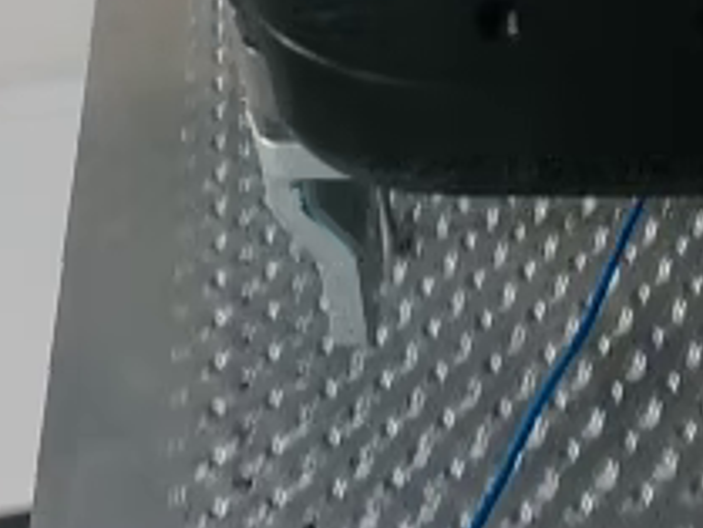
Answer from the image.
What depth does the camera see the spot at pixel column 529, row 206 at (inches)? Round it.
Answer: Approximately 16 in.
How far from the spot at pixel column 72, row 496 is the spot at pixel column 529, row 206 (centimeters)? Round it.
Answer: Estimated: 20 cm.
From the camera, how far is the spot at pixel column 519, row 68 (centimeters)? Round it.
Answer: It's about 9 cm away.
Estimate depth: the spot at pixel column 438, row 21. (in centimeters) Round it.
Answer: Looks like 9 cm.
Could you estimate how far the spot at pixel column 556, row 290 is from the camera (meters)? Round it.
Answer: Estimated at 0.38 m.
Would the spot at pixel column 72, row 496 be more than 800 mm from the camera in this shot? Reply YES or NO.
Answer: NO.
